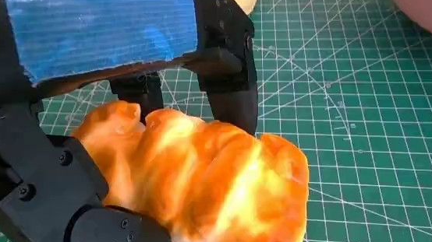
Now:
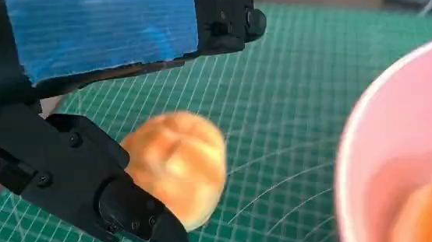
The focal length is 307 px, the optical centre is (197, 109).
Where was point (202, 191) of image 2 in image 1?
out of view
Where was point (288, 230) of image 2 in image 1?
[314, 8]
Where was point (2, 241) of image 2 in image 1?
hidden
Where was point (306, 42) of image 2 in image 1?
out of view
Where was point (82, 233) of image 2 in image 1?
hidden
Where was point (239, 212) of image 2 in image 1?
[272, 5]
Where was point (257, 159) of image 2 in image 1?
out of view
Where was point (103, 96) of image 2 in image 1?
out of view
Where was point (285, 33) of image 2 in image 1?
out of view
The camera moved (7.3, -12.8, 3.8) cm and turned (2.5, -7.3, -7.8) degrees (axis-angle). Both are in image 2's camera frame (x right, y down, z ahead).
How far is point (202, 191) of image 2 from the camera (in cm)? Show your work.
In image 1: out of view, so can't triangulate
Depth by eye ≈ 16.9 cm
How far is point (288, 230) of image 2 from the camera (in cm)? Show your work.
In image 1: (314, 8)
Lens distortion: small
Without the rotation = (314, 8) rotated by (-2.5, 7.3, 7.8) degrees = (372, 37)
Disparity in y = 37 - 230 = -193 px
Pixels from centre = 37 - 109 = -72 px
Depth = (focal length · move down - pixels from centre · move ahead) / disparity = (307 · (-12.8) - (-72) · 3.8) / (-193) = (-3929.6 - (-273.6)) / (-193) = -3656 / (-193) = 18.9 cm
